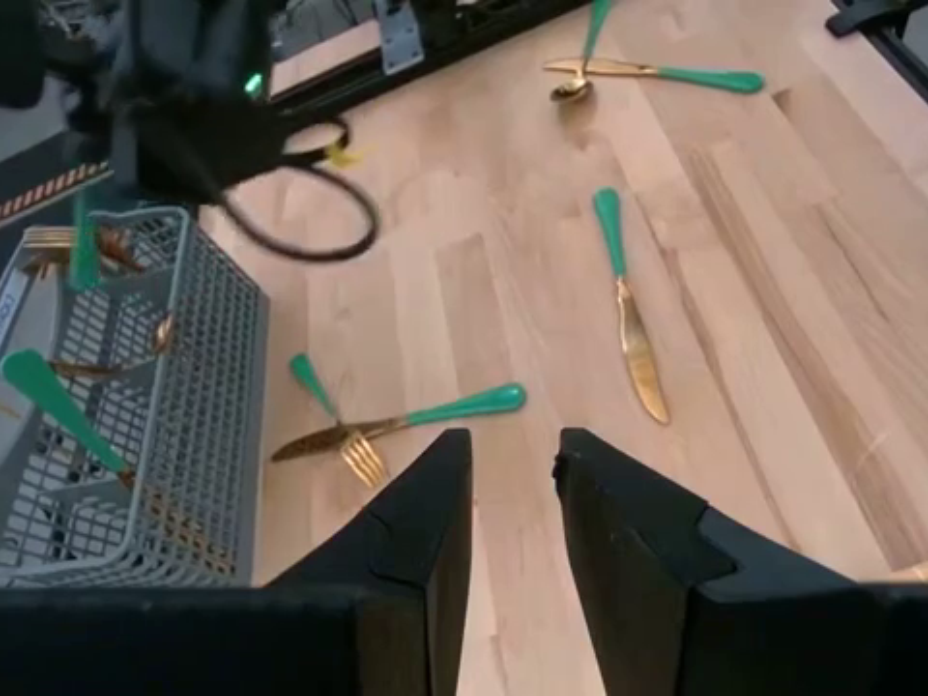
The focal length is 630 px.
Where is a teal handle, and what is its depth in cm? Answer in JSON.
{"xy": [28, 374], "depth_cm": 35.2}
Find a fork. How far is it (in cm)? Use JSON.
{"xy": [360, 455], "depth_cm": 51.0}
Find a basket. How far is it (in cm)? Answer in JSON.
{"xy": [80, 524], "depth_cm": 42.8}
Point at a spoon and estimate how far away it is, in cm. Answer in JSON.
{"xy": [575, 89], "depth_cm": 62.8}
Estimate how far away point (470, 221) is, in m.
0.60
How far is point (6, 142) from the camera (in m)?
3.27
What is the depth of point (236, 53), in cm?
27.5
